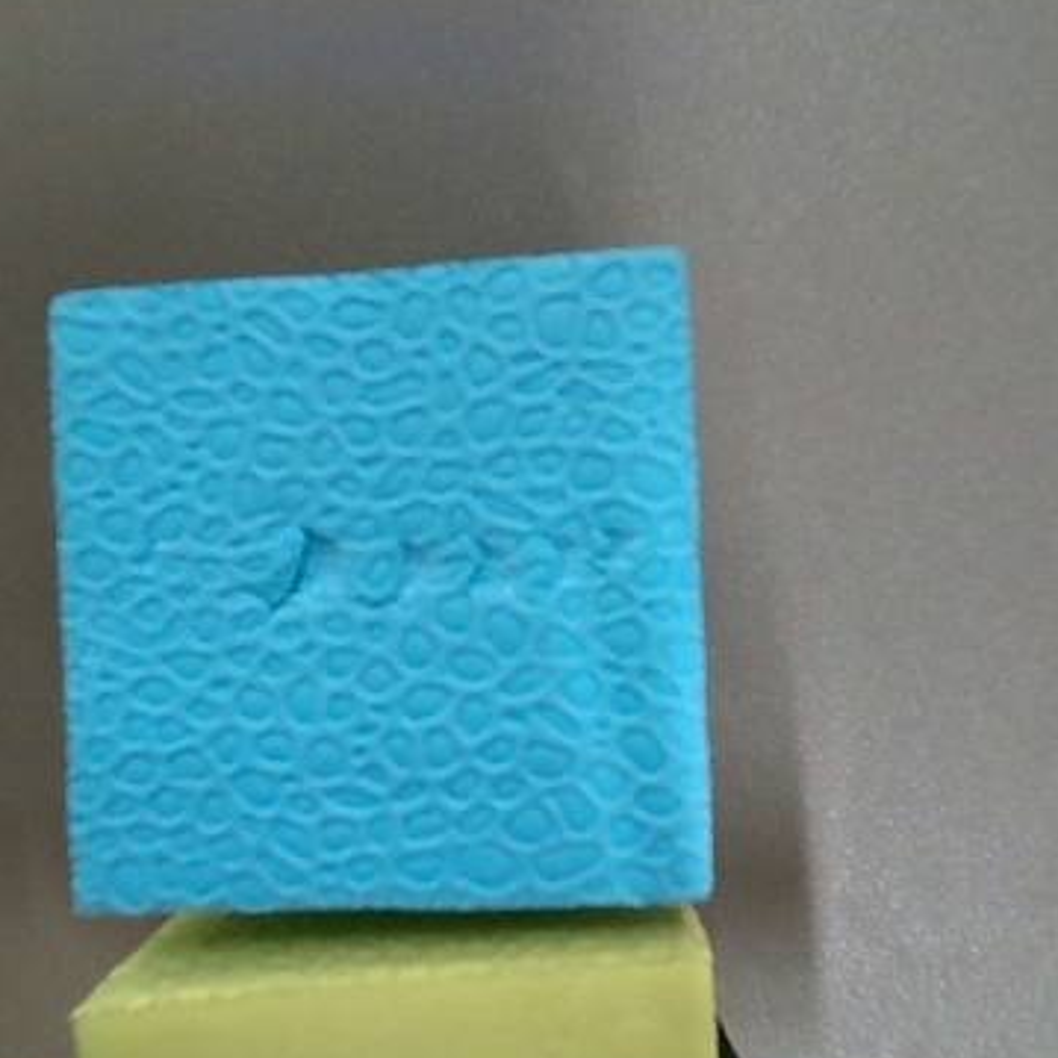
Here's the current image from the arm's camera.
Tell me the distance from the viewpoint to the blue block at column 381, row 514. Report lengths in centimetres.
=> 10 centimetres
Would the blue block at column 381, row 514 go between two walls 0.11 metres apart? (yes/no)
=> Yes
